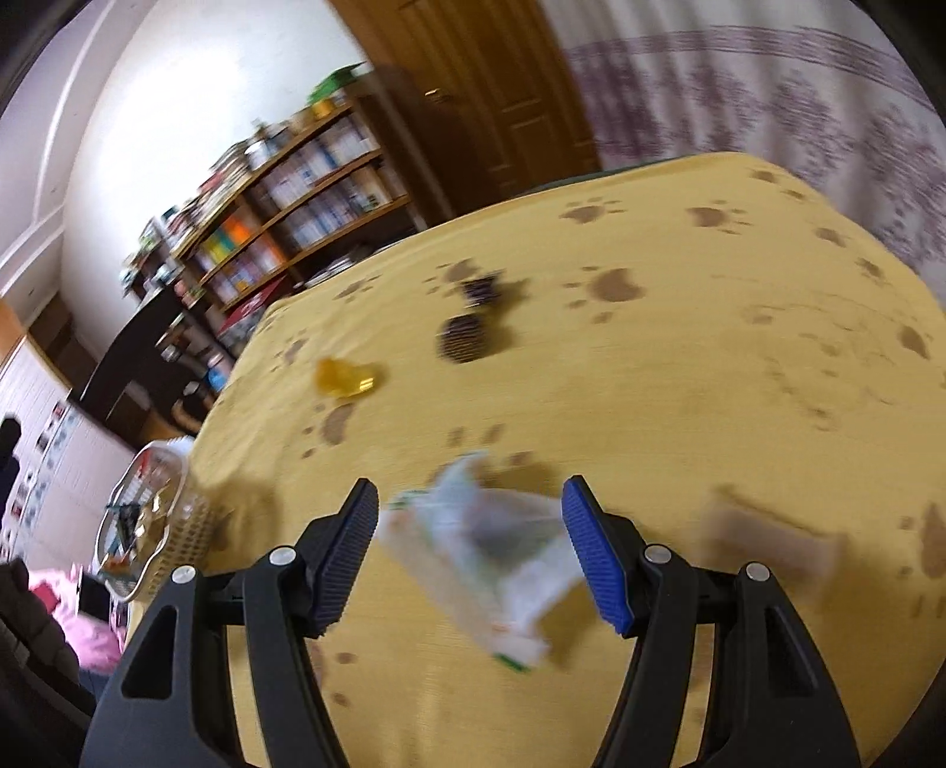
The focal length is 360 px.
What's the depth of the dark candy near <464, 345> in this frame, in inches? Roughly 10.3 in.
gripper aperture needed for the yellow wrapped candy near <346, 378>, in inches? 1.3 in wide.
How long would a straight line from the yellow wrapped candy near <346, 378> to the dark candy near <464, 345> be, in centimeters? I'd say 10.7 cm.
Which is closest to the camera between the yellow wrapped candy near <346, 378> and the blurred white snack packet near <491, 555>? I'd say the blurred white snack packet.
